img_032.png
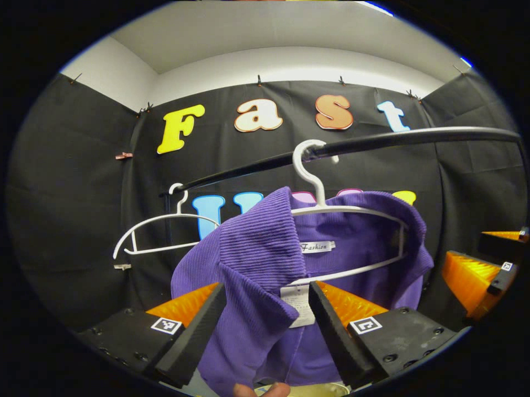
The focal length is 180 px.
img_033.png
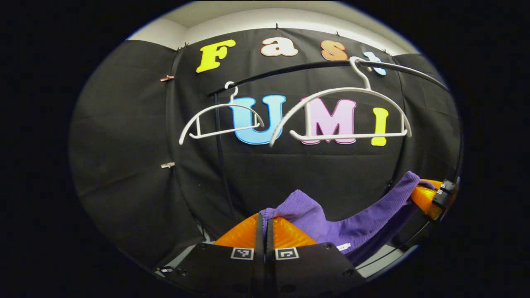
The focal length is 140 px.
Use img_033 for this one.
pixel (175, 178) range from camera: 83.9 centimeters.
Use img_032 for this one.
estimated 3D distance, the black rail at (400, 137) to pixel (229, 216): 72.0 centimeters.
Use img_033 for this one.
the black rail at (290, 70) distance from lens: 25.1 centimeters.
